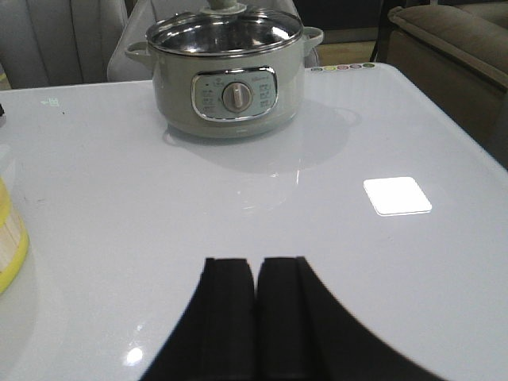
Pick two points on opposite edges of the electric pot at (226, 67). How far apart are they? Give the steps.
Actual size ≈ 27.2 cm
Edges: (126, 53), (302, 84)
Size in the image = sqrt((302 - 126)^2 + (84 - 53)^2) = 179 px
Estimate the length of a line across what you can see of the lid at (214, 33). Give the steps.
Actual size ≈ 23.6 cm
Edges: (148, 40), (302, 24)
Size in the image = sqrt((302 - 148)^2 + (40 - 24)^2) = 155 px
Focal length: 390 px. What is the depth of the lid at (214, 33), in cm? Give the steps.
Distance = focal length * actual size / size in the image = 390 * 23.6 / 155 = 59.4 cm
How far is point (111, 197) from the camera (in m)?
0.511
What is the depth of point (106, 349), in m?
0.338
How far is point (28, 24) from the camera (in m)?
1.400
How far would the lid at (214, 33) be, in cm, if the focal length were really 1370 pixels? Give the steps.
Distance = focal length * actual size / size in the image = 1370 * 23.6 / 155 = 208.6 cm
